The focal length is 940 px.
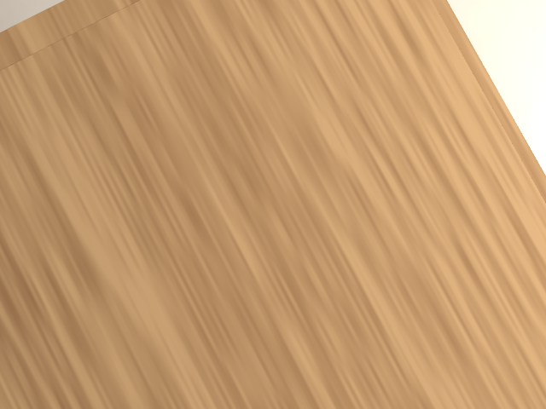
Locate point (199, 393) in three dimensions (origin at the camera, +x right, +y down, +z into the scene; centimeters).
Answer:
(-2.1, 5.3, 26.5)

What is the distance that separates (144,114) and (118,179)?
0.067 ft

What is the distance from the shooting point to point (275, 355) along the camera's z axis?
0.27 m

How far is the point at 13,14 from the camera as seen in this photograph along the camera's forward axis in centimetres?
74.6

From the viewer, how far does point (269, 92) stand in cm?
27.4

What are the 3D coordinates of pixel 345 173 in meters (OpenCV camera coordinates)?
(0.021, -0.009, 0.272)

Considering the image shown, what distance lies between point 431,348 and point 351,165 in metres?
0.06

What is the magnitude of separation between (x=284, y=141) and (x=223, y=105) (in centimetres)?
2.1

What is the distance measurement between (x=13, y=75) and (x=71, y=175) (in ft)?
0.11

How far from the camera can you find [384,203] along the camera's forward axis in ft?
0.89

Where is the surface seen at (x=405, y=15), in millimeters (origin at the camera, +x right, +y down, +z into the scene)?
(39, -56, 277)

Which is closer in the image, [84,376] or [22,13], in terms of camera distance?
[84,376]

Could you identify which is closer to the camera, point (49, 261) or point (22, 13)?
point (49, 261)

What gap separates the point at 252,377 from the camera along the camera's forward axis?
26.5 cm

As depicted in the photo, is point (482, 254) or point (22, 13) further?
point (22, 13)

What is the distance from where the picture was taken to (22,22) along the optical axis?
27.6 cm

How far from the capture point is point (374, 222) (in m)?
0.27

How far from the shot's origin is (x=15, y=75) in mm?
275

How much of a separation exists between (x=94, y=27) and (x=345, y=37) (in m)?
0.07

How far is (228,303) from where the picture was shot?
0.878ft

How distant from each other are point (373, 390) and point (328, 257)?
0.129 ft
